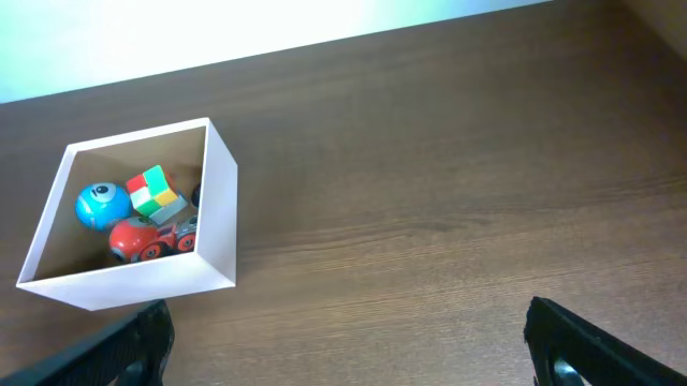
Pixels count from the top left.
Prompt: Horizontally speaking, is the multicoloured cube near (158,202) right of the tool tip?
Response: no

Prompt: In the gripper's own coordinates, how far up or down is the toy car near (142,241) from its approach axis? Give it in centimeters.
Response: The up/down move of the end effector in its own frame that lines it up with the toy car near (142,241) is 15.5 cm down.

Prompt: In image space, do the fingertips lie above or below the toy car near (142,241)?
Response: In the 2D image, the fingertips are below the toy car near (142,241).

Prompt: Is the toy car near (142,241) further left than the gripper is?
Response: yes

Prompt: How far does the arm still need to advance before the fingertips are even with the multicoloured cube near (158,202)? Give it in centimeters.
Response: Approx. 33.4 cm.

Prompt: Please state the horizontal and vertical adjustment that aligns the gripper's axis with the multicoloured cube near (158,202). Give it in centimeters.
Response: The gripper should go 24.1 cm left and 13.0 cm down.

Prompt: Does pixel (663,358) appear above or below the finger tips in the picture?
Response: Pixel (663,358) appears below the finger tips in the picture.

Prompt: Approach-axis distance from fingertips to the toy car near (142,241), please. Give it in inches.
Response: That'd be 10.9 in.

